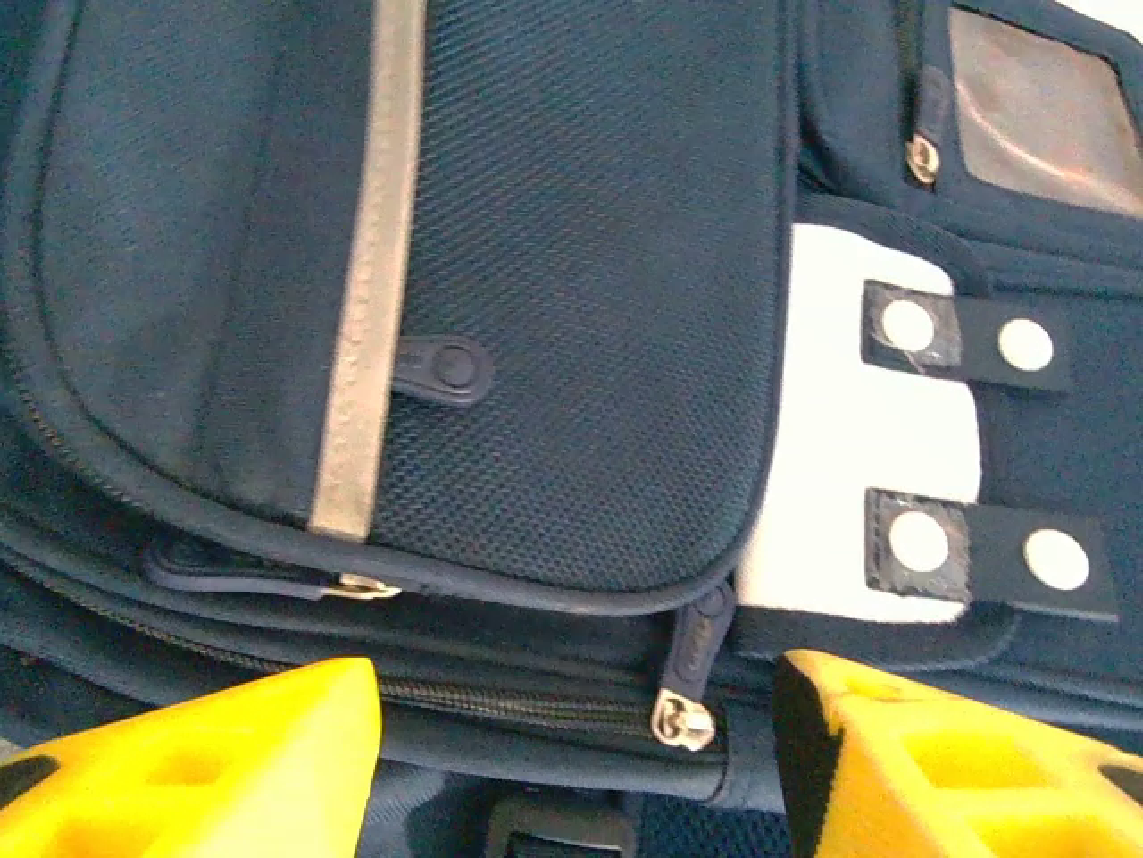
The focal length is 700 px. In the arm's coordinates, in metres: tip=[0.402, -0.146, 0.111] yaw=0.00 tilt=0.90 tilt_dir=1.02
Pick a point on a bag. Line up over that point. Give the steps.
Bag: pixel (454, 143)
Going straight down, the gripper lands at: (425, 673)
Offset right in the picture ≈ -0.007 m, ignoring height (the point only appears right of the landing spot because of the viewpoint)
Offset up in the picture ≈ 0.103 m
Picture right, in the arm's axes = (cos(yaw), sin(yaw)) = (cos(0.00), sin(0.00)) = (1.000, 0.000)
Picture up, in the arm's axes = (-sin(yaw), cos(yaw)) = (0.000, 1.000)
Move = offset right × picture right + offset up × picture up = -0.007 × (1.000, 0.000) + 0.103 × (0.000, 1.000) = (-0.007, 0.103) m
New position = tip + move = (0.402, -0.146) + (-0.007, 0.103) = (0.395, -0.043) m
Distance to move = √((-0.007)² + 0.103²) = 0.103 m
Lined up before moving (within 0.02 m)? 0.103 ≥ 0.02, so no
